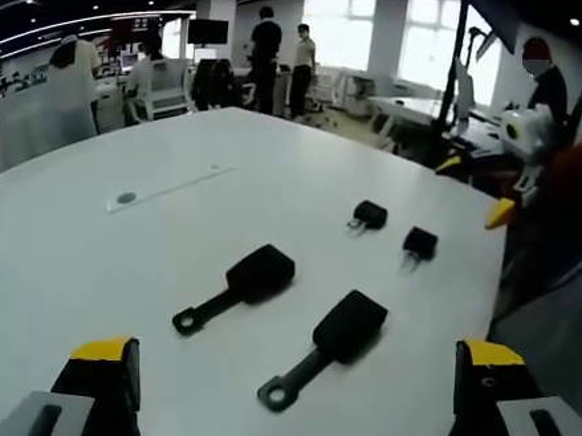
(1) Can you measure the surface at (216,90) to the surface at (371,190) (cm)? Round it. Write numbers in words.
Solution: Two hundred sixty-one centimetres.
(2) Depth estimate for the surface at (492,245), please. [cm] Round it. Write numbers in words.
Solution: Forty-four centimetres.
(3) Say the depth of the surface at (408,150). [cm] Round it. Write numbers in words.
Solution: Two hundred five centimetres.
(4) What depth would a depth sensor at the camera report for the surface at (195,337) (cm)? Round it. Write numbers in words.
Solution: Twenty-six centimetres.
